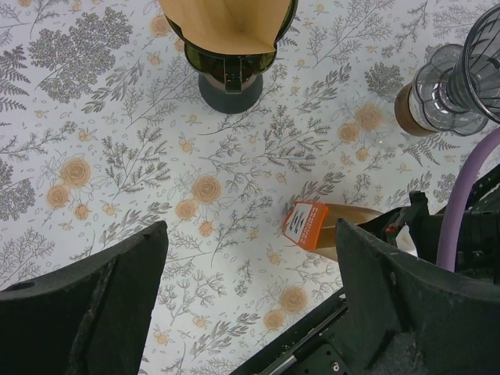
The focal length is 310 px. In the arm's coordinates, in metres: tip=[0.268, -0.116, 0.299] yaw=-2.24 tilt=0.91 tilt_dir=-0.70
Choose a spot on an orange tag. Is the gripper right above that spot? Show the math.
Orange tag: at (302, 224)
Going straight down, the gripper lands at: (244, 210)
Gap right in the image: about 0.064 m
Gap up in the image: about -0.013 m
Image right, in the arm's axes = (cos(yaw), sin(yaw)) = (cos(-2.24), sin(-2.24)) = (-0.620, -0.784)
Image up, in the arm's axes = (-sin(yaw), cos(yaw)) = (0.784, -0.620)
Move = gap right * image right + gap up * image up = 0.064 * (-0.620, -0.784) + (-0.013) * (0.784, -0.620) = (-0.050, -0.042) m
New position = tip + move = (0.268, -0.116) + (-0.050, -0.042) = (0.218, -0.158) m
Distance to move = sqrt((-0.050)^2 + (-0.042)^2) = 0.065 m
Lined up (within 0.02 m)? 0.065 >= 0.02, so no
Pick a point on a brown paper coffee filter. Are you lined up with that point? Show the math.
Brown paper coffee filter: at (221, 26)
Going straight down, the gripper lands at: (244, 210)
Gap right in the image: about -0.022 m
Gap up in the image: about 0.162 m
Image right, in the arm's axes = (cos(yaw), sin(yaw)) = (cos(-2.24), sin(-2.24)) = (-0.620, -0.784)
Image up, in the arm's axes = (-sin(yaw), cos(yaw)) = (0.784, -0.620)
Move = gap right * image right + gap up * image up = -0.022 * (-0.620, -0.784) + 0.162 * (0.784, -0.620) = (0.141, -0.083) m
New position = tip + move = (0.268, -0.116) + (0.141, -0.083) = (0.409, -0.199) m
Distance to move = sqrt(0.141^2 + (-0.083)^2) = 0.164 m
Lined up (within 0.02 m)? 0.164 >= 0.02, so no
